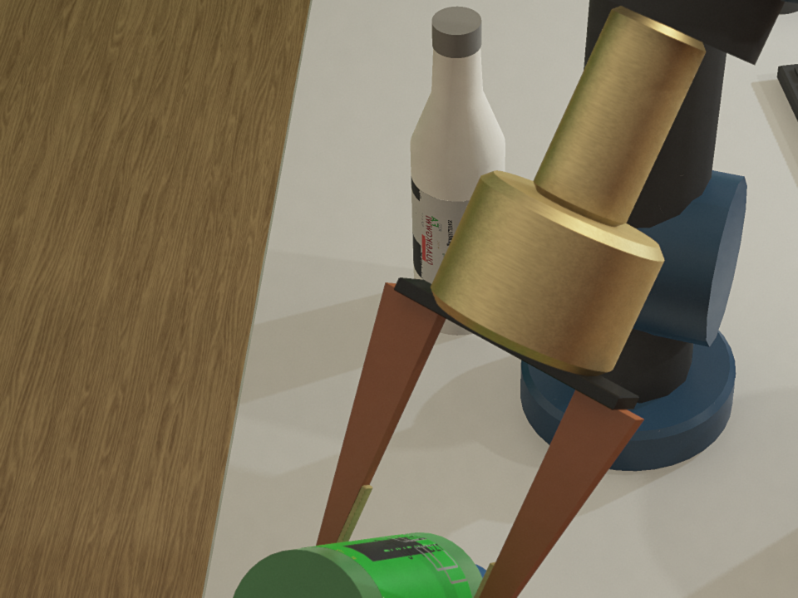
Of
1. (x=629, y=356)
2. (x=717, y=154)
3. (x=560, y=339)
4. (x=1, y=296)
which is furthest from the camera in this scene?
(x=1, y=296)

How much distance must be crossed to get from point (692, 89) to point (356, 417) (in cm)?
38.3

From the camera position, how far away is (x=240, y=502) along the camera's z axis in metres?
1.308

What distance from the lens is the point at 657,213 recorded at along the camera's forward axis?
1222 mm

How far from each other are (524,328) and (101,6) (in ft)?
8.726

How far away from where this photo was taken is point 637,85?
2.689 ft

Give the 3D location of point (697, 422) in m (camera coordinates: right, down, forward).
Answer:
(0.182, 0.075, 1.304)

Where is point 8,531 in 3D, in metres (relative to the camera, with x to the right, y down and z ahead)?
(-0.468, 0.279, 2.560)

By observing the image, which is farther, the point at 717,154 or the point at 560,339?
the point at 717,154

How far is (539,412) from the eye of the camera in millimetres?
1324

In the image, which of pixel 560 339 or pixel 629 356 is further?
pixel 629 356

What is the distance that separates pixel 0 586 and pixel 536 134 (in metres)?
1.175

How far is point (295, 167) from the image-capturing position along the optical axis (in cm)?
155.2

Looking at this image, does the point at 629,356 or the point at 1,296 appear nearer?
the point at 629,356

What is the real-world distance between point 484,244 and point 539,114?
0.779 metres

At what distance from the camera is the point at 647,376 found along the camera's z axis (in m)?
1.300

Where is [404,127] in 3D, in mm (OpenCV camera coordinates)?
(4, -127, 1584)

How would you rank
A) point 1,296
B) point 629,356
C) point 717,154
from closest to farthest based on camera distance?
1. point 629,356
2. point 717,154
3. point 1,296

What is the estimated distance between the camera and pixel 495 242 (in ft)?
2.695

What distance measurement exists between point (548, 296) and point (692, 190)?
428 mm

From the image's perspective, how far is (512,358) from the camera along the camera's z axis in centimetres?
139.7

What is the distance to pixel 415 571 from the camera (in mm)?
848

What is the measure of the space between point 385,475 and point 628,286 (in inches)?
20.45
